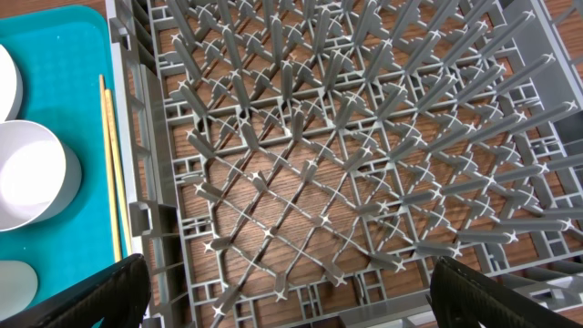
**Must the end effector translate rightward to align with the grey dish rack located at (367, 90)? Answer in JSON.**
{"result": true}

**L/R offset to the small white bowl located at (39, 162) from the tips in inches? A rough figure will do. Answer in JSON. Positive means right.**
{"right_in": -12}

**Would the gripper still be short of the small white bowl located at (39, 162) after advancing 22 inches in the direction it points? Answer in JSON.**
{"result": false}

